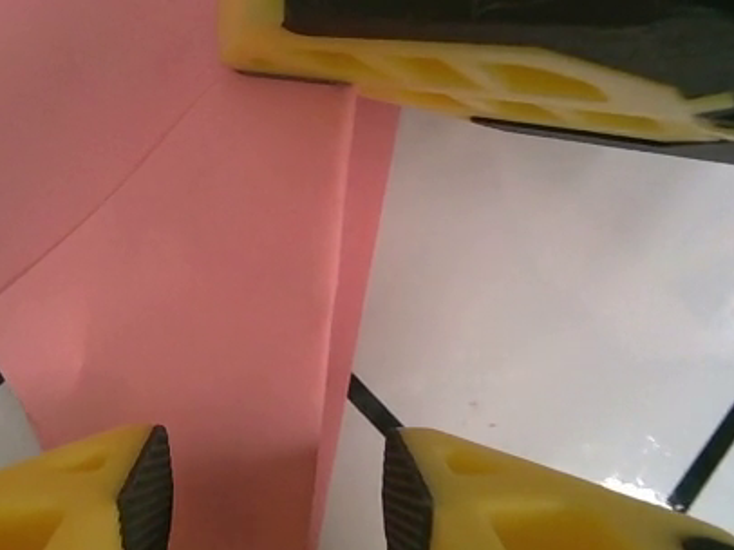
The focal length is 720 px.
### What translation, sideways and vertical only, points the jaws at the pink sheet at pixel (156, 214) in m?
Move 0.022 metres left and 0.012 metres up to align with the pink sheet at pixel (156, 214).

### What is the remaining forward travel for the fingers to reach the pink sheet at pixel (156, 214) in m?
0.047 metres more.

